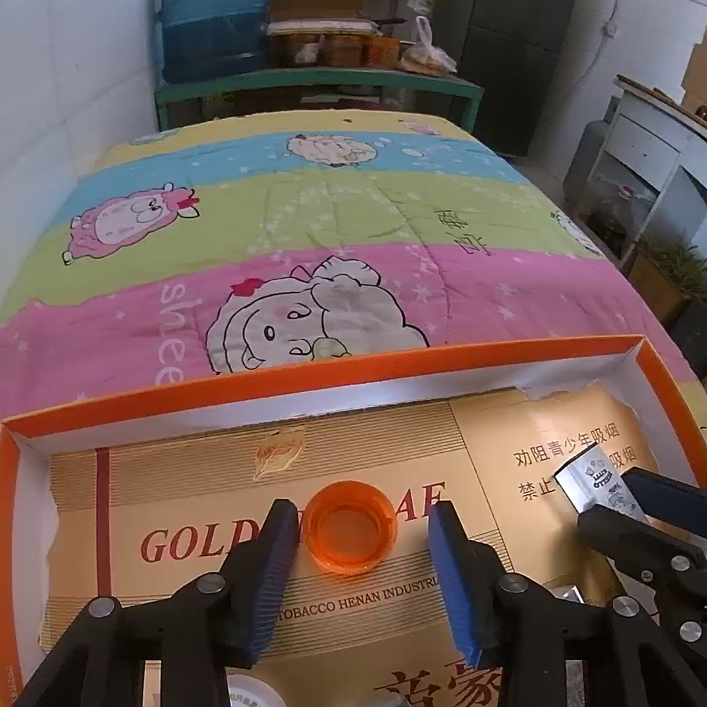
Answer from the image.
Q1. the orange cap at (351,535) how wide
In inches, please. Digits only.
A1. 1.2

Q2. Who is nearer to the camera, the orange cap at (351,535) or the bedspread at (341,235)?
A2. orange cap

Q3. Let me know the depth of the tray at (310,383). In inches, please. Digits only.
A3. 5.2

